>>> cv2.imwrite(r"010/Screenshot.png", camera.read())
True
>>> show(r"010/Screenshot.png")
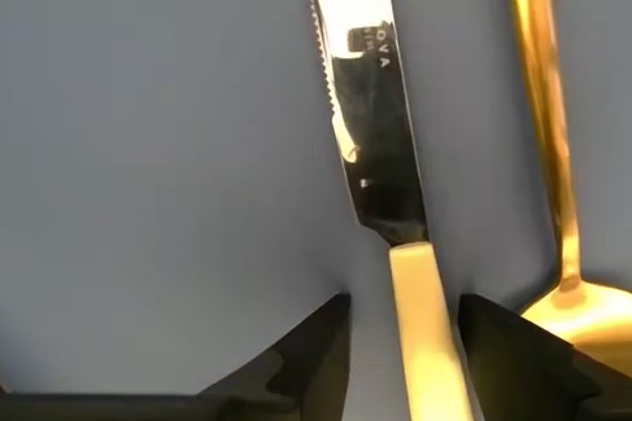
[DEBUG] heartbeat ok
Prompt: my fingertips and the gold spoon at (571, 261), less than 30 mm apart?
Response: No.

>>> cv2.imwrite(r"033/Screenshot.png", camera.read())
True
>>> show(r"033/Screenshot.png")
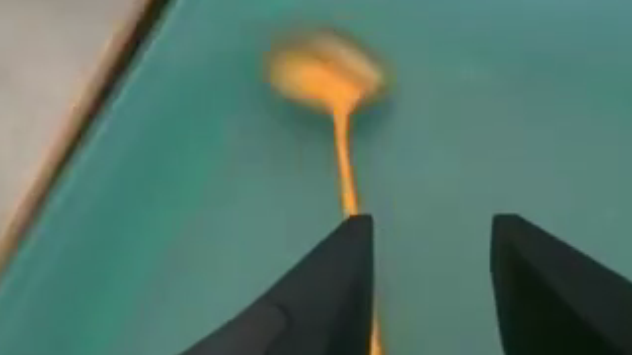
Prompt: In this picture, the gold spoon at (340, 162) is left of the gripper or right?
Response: left

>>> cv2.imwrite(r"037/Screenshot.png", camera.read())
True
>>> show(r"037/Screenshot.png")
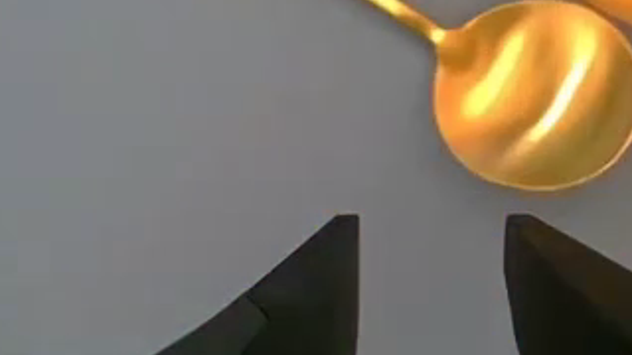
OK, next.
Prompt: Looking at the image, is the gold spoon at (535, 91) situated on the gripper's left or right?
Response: right

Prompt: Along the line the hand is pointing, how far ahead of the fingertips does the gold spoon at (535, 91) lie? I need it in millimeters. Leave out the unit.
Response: 72

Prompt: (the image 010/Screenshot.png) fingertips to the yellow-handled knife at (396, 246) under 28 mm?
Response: Yes.

